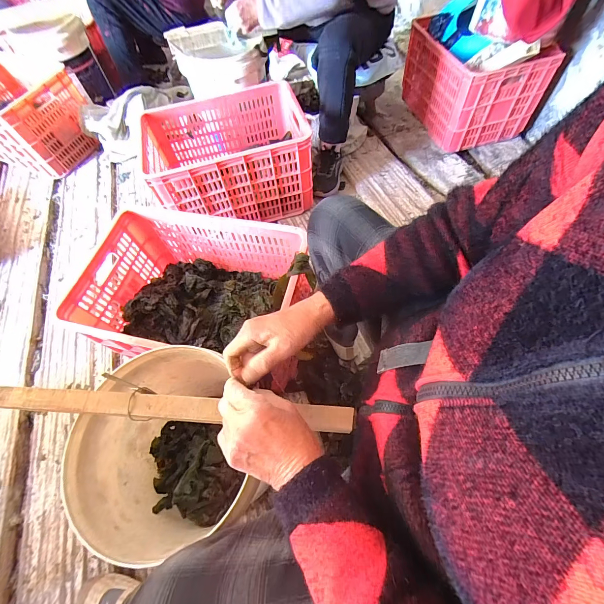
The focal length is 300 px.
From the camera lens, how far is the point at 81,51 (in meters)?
1.38

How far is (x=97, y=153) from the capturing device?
139.0 cm

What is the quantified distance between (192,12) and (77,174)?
3.227ft

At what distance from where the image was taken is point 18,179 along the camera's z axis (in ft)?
4.39

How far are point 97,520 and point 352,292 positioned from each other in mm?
504

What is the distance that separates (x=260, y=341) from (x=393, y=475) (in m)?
0.19

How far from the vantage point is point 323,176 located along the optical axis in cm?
116.1

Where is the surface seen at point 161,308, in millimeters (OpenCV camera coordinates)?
(-393, 19, 845)

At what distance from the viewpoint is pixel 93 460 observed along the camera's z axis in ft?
1.65

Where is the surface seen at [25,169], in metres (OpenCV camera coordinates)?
(-1.246, -0.597, 1.359)

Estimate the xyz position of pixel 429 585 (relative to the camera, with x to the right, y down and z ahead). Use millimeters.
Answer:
(100, 223, 238)

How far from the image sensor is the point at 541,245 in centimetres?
19.9

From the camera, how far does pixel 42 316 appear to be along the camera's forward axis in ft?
3.35

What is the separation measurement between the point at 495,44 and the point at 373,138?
488 millimetres

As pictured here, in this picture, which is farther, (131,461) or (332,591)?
(131,461)

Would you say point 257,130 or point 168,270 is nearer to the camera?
point 168,270

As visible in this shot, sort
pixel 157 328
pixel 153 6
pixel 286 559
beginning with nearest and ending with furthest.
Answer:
pixel 286 559, pixel 157 328, pixel 153 6

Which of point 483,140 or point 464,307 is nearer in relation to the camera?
point 464,307

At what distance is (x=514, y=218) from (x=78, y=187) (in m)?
1.58

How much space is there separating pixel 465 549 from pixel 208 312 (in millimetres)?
825

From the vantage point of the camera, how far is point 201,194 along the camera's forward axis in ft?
3.14

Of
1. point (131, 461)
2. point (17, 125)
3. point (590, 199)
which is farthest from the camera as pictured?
point (17, 125)

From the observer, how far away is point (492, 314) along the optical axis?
0.21 metres
